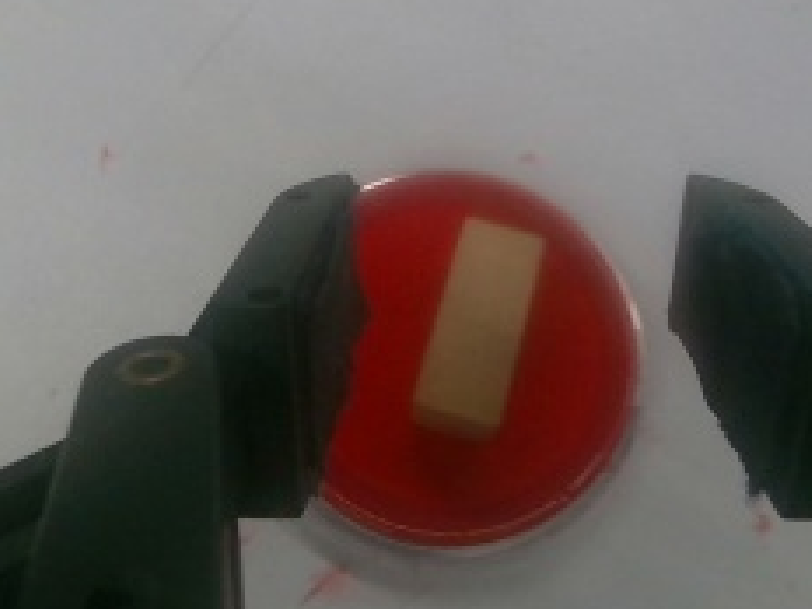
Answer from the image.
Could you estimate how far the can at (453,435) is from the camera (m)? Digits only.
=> not in the image
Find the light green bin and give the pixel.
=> not in the image
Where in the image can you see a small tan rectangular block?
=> (477,327)
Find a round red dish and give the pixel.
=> (579,369)
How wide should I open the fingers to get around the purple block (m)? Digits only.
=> no purple block visible
